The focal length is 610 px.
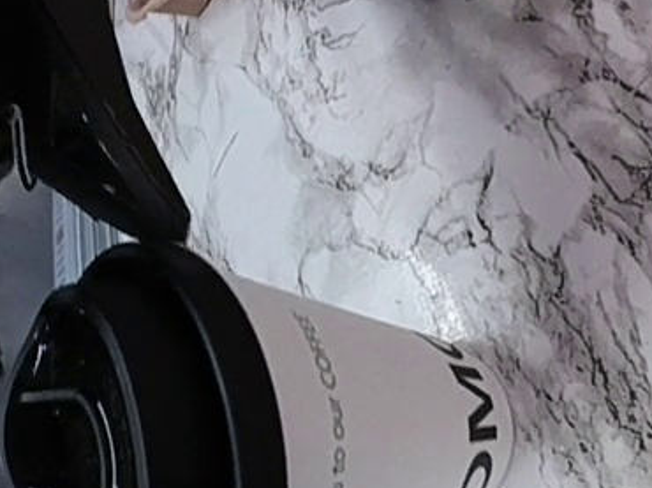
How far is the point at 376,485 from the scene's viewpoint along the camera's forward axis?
11.8 centimetres

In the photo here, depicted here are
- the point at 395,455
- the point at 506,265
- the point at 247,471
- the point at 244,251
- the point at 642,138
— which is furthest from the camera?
the point at 244,251

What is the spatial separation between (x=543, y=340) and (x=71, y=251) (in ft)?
1.344

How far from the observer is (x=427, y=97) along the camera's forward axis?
0.762ft

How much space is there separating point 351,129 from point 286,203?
1.86 inches

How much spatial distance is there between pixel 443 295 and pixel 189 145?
21.1cm

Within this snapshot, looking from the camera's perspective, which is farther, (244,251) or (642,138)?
(244,251)

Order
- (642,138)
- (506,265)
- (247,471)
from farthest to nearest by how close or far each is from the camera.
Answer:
(506,265) > (642,138) > (247,471)

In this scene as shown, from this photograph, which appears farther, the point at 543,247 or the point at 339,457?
the point at 543,247

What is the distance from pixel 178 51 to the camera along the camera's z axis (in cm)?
40.4

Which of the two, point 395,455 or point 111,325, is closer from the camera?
point 111,325

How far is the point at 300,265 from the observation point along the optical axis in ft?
0.869

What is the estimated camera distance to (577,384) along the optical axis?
0.547ft

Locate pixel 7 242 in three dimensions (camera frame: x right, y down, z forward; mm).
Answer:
(-374, -6, 649)

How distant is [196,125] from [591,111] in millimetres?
243

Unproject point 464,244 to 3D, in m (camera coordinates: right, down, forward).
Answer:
(0.048, 0.000, 0.207)

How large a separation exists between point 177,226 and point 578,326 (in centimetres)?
11.8

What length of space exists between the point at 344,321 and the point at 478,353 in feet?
0.245

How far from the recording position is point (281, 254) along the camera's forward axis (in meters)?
0.276

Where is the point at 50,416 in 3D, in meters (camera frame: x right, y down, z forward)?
(-0.060, 0.036, 0.118)

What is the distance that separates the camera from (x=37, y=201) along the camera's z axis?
0.583m

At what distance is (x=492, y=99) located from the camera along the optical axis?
21.1 centimetres

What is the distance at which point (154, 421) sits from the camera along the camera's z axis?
9.1 centimetres
